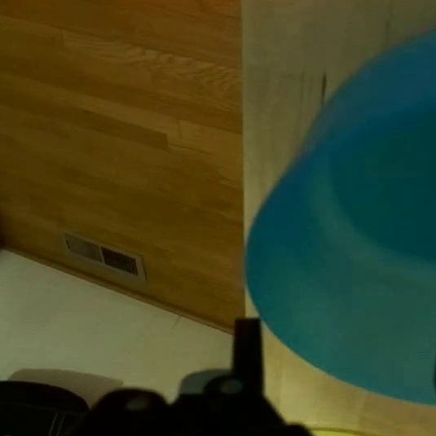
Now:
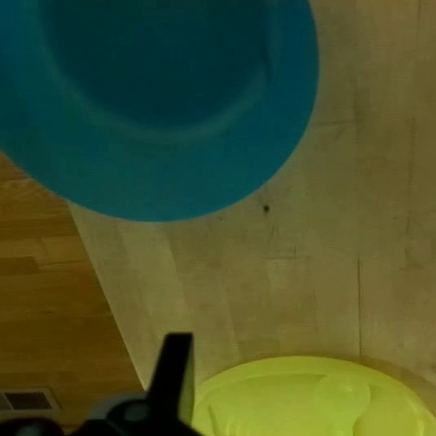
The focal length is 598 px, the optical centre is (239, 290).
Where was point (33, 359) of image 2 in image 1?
[136, 227]
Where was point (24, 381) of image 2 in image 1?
[121, 243]
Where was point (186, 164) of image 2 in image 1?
[392, 287]
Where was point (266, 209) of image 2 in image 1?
out of view
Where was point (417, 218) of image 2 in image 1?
out of view
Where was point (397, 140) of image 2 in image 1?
out of view
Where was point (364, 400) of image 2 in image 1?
out of view
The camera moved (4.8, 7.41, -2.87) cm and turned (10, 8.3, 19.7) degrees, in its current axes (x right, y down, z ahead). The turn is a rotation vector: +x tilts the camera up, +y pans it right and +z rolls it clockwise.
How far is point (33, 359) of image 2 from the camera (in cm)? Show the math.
Match in image 1: (136, 227)
Lens distortion: small
Without the rotation = (136, 227) rotated by (-10, -8.3, -19.7) degrees = (47, 385)
Parallax in y = 385 - 359 = 26 px
Pixels from centre = 385 - 290 = 95 px
Depth = (focal length * move down - pixels from centre * move ahead) / parallax = (598 * 7.41 - 95 * (-2.87)) / 26 = (4431.18 - (-272.65)) / 26 = 4703.83 / 26 = 180.9 cm
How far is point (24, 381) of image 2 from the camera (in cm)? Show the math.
Match in image 1: (121, 243)
Lens distortion: small
Without the rotation = (121, 243) rotated by (-10, -8.3, -19.7) degrees = (37, 406)
Parallax in y = 406 - 381 = 25 px
Pixels from centre = 406 - 290 = 116 px
Depth = (focal length * move down - pixels from centre * move ahead) / parallax = (598 * 7.41 - 116 * (-2.87)) / 25 = (4431.18 - (-332.92)) / 25 = 4764.1 / 25 = 190.6 cm
